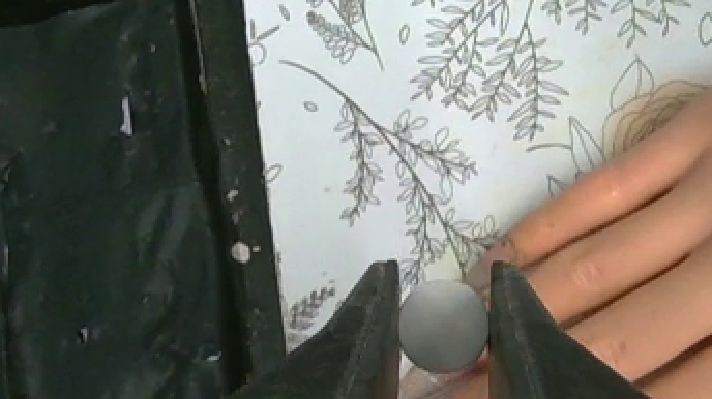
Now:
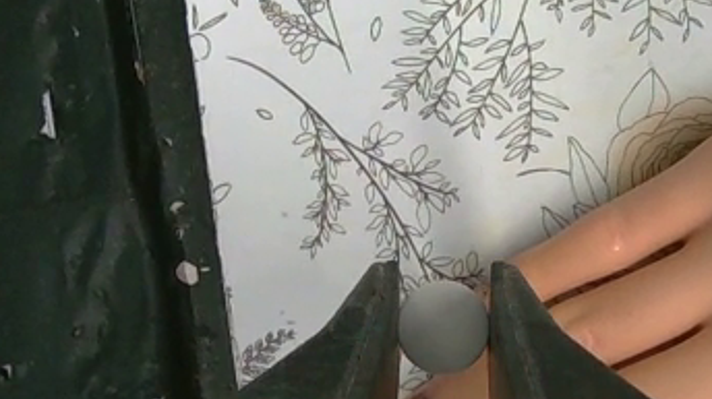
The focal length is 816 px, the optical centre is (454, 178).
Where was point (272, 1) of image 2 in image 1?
[317, 14]
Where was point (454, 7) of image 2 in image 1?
[469, 14]
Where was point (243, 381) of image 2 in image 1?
[289, 338]
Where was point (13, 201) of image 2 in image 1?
[95, 188]
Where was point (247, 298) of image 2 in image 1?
[294, 262]
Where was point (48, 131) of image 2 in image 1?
[126, 129]
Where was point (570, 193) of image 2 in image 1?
[572, 164]
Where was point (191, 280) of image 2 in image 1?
[244, 258]
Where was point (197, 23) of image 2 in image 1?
[255, 35]
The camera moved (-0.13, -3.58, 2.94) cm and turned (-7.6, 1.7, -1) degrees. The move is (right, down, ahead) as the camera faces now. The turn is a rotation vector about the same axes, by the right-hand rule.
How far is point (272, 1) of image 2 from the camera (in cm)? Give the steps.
Same point in image 1: (317, 14)
Lens distortion: small
With the camera's turn undone = (317, 14) rotated by (7.6, -1.7, 1) degrees = (290, -106)
Parallax in y = -106 - 1 = -107 px
Pixels from centre = -106 - 178 = -284 px
Depth = (focal length * move down - pixels from centre * move ahead) / parallax = (816 * (-3.58) - (-284) * 2.94) / (-107) = (-2921.28 - (-834.96)) / (-107) = -2086.32 / (-107) = 19.5 cm
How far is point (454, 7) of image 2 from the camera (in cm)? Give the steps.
Same point in image 1: (469, 14)
Lens distortion: small
With the camera's turn undone = (469, 14) rotated by (7.6, -1.7, 1) degrees = (449, -102)
Parallax in y = -102 - 7 = -109 px
Pixels from centre = -102 - 178 = -280 px
Depth = (focal length * move down - pixels from centre * move ahead) / parallax = (816 * (-3.58) - (-280) * 2.94) / (-109) = (-2921.28 - (-823.2)) / (-109) = -2098.08 / (-109) = 19.2 cm
